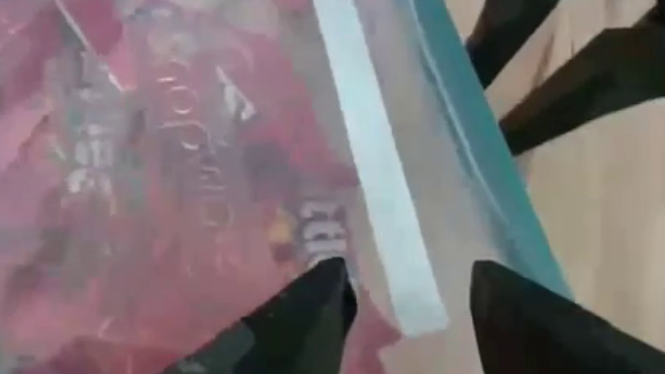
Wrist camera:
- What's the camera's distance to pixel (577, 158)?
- About 194mm.
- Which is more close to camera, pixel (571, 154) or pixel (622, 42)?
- Pixel (622, 42).
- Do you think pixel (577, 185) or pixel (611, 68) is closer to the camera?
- Pixel (611, 68).
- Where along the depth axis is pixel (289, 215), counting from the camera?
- About 148mm.
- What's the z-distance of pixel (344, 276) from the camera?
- About 103mm.
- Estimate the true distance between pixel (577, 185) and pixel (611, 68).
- About 71mm.
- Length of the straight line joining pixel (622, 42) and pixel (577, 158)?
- About 74mm.
